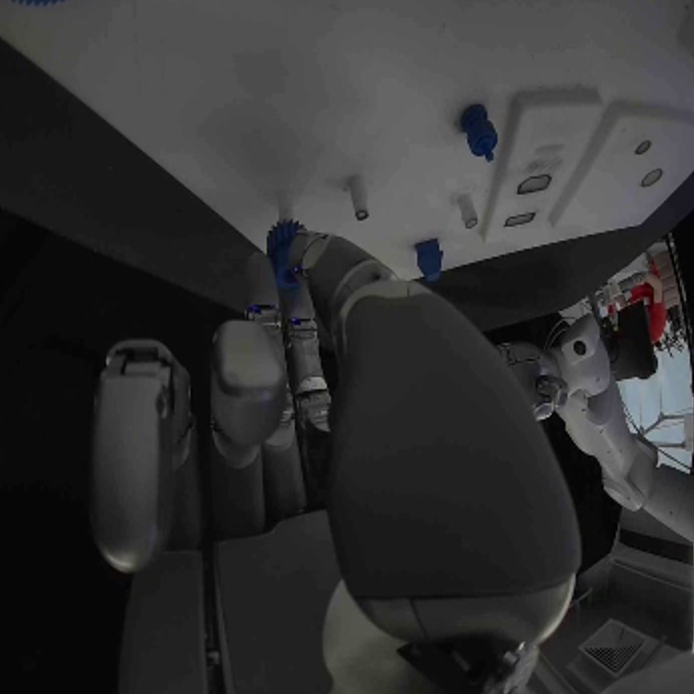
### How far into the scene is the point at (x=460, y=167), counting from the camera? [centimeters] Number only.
13.7

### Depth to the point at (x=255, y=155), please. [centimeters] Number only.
11.1

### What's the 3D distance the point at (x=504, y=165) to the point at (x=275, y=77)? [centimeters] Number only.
12.7

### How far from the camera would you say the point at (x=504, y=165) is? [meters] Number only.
0.127

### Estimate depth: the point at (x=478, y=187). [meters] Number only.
0.151

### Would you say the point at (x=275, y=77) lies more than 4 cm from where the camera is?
yes

